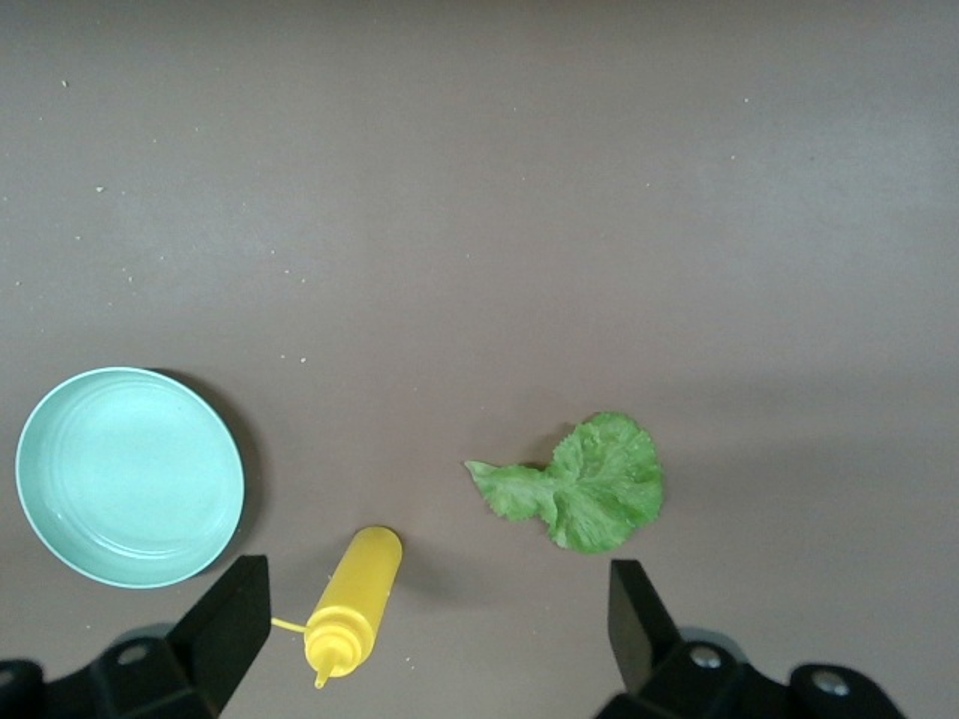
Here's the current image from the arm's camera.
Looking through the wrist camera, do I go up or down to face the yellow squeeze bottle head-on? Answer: Down.
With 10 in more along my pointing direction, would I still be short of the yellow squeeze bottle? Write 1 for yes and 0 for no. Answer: 0
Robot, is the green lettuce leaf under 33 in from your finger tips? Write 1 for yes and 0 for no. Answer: 1
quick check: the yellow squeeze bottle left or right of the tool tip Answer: Left.
